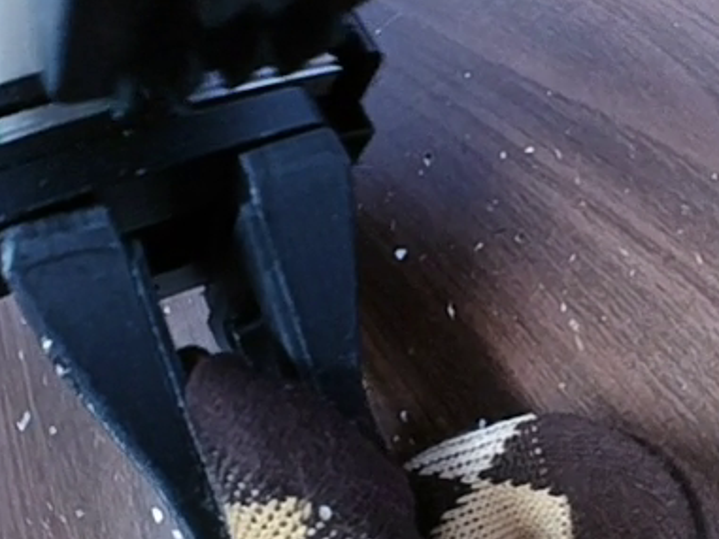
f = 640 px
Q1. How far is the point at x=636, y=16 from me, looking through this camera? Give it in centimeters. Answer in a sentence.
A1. The point at x=636, y=16 appears at a camera distance of 15.2 centimeters.

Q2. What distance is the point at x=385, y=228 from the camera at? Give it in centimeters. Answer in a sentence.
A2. The z-distance from the camera to the point at x=385, y=228 is 16.3 centimeters.

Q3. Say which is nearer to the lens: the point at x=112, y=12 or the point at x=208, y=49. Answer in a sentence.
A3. Comparing how far the point at x=112, y=12 and the point at x=208, y=49 are from the camera, the nearer is the point at x=112, y=12.

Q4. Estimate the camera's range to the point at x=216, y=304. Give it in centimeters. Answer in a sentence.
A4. Relative to the camera, the point at x=216, y=304 sits at a depth of 15.2 centimeters.

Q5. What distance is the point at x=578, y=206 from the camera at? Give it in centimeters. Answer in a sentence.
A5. Along the camera's viewing axis, the point at x=578, y=206 is 13.8 centimeters out.

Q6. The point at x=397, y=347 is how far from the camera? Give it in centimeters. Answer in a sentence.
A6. Along the camera's viewing axis, the point at x=397, y=347 is 14.6 centimeters out.

